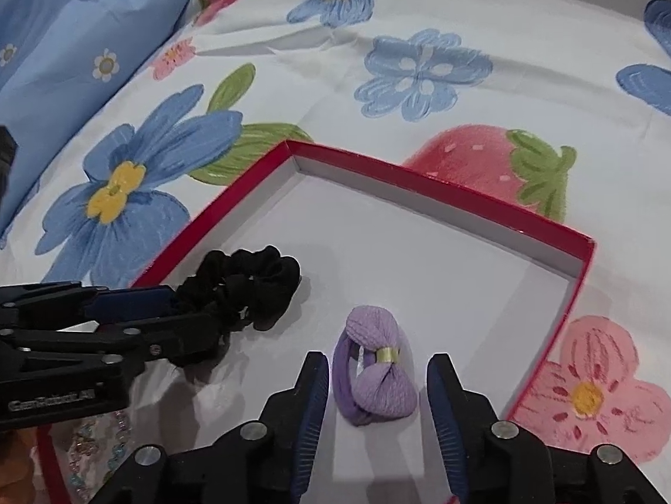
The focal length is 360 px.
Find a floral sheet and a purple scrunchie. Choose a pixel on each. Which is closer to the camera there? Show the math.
Floral sheet: at (608, 50), depth ≈ 21.2 cm
Purple scrunchie: at (383, 392), depth ≈ 13.8 cm
Compare the depths: 13.8 < 21.2
Closer to the camera: purple scrunchie
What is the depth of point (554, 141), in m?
0.19
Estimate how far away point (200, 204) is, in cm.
24.4
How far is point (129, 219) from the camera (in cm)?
25.8
